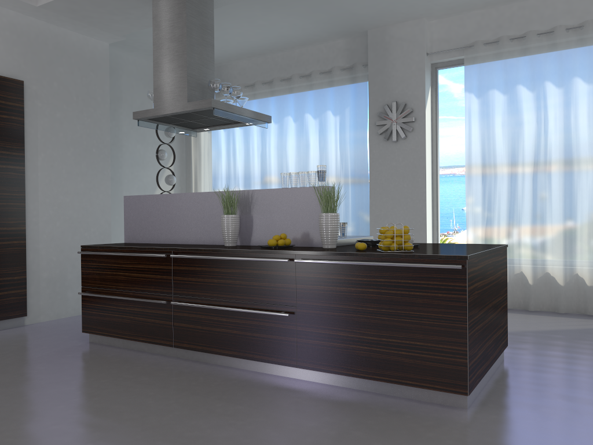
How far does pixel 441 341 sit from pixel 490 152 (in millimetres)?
3744

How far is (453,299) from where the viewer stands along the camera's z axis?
2.82m

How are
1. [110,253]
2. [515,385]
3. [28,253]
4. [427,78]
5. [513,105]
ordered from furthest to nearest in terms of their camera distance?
[427,78] > [513,105] > [28,253] > [110,253] > [515,385]

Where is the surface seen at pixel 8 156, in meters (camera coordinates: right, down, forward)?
(-2.85, -0.66, 5.09)

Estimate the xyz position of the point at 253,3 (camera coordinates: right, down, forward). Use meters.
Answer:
(-0.48, -2.47, 5.79)

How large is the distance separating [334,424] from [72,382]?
182 centimetres

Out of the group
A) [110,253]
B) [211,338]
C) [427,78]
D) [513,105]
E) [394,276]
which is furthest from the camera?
[427,78]

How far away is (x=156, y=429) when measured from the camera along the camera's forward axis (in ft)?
8.57

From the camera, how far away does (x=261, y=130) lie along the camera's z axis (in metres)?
7.60

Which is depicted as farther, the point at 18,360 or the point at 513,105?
the point at 513,105

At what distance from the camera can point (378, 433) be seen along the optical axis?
2.54 m

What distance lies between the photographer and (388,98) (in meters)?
6.51

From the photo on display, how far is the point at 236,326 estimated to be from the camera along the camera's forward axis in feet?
11.8

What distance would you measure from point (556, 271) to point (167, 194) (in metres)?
4.19

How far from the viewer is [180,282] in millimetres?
3868

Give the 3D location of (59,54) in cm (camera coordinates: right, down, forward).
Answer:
(-260, -185, 564)

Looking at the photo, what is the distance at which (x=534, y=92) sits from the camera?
567 centimetres

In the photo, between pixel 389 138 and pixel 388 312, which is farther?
pixel 389 138

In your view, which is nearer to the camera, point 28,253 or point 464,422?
point 464,422

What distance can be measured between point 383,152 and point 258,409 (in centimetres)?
438

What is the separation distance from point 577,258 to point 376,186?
2.42m

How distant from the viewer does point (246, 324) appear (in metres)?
3.55

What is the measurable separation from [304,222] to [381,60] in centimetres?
356
